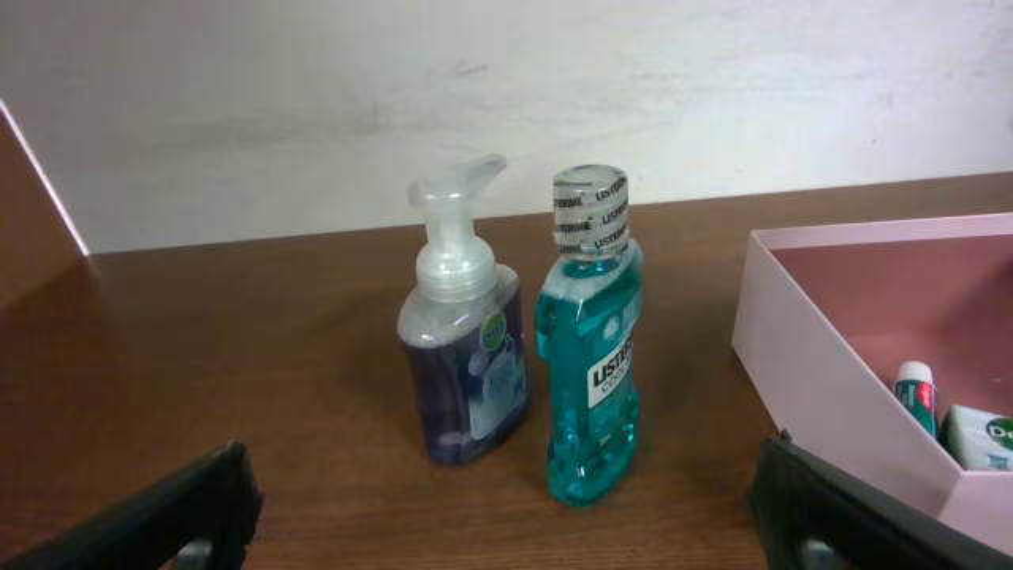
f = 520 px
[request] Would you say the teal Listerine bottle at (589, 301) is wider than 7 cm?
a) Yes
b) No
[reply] b)
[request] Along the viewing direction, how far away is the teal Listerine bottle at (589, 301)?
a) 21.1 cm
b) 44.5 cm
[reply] a)
